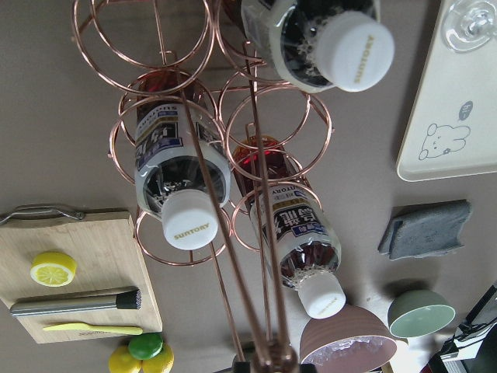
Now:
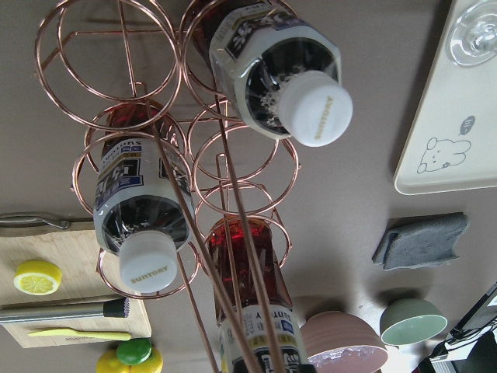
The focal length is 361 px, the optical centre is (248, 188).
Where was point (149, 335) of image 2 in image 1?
[160, 329]
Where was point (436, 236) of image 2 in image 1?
[440, 224]
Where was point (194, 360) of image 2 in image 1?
[205, 356]
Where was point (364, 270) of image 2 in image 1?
[370, 261]
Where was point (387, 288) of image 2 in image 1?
[394, 280]
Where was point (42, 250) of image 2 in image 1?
[58, 241]
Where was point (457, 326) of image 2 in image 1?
[466, 321]
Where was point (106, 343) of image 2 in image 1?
[118, 338]
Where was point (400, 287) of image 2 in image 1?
[407, 278]
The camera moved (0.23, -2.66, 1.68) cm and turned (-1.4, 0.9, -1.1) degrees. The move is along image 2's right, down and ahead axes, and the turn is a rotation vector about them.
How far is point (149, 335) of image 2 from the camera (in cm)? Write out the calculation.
Match in image 1: (160, 329)
Lens distortion: small
Corrected for the turn = (160, 329) rotated by (1.4, -0.9, 1.1) degrees = (152, 318)
Shift in y = 318 - 335 = -17 px
Pixels from centre = 318 - 188 = 130 px
Depth = (focal length * move down - pixels from centre * move ahead) / shift = (361 * (-2.66) - 130 * 1.68) / (-17) = (-960.26 - 218.4) / (-17) = -1178.66 / (-17) = 69.3 cm
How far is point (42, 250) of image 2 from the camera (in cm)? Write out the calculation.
Match in image 1: (58, 241)
Lens distortion: small
Corrected for the turn = (58, 241) rotated by (1.4, -0.9, 1.1) degrees = (50, 229)
Shift in y = 229 - 250 = -21 px
Pixels from centre = 229 - 188 = 41 px
Depth = (focal length * move down - pixels from centre * move ahead) / shift = (361 * (-2.66) - 41 * 1.68) / (-21) = (-960.26 - 68.88) / (-21) = -1029.14 / (-21) = 49.0 cm
